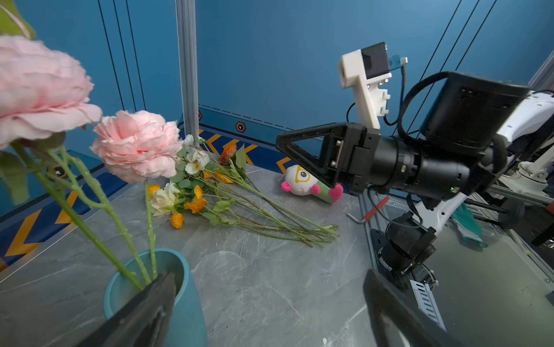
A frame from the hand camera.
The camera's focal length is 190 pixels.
> Does the blue vase miss out on being the more distant of it and the orange bloom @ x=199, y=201 from the lens?
yes
> Would the blue vase take up less of the picture if it were relocated to the orange bloom's position?
yes
> Splitting the image down the middle and listing items per half, on which half's list, right or left, does the blue vase not appear?
right
> To bring the blue vase and the gripper together by moving only the blue vase, which way should it go in the camera view: right or left?
right
